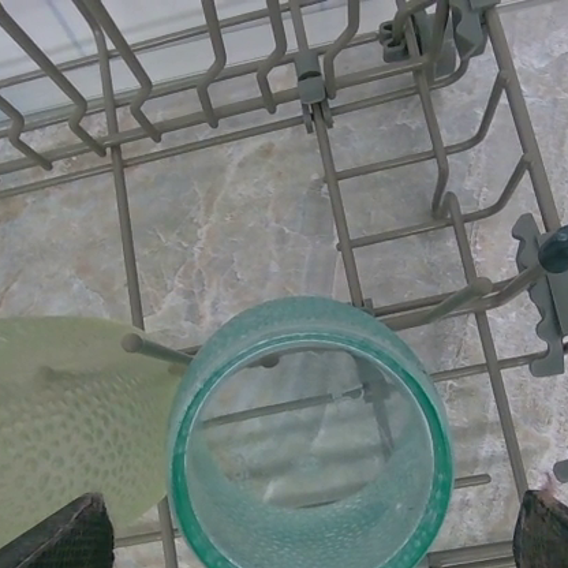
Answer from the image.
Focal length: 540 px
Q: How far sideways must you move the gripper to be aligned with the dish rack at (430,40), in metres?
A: right by 0.048 m
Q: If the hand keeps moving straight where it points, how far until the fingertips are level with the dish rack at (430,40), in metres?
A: 0.172 m
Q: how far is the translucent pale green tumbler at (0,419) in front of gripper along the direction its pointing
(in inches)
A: 0.6 in
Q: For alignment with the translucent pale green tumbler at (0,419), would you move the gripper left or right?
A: left
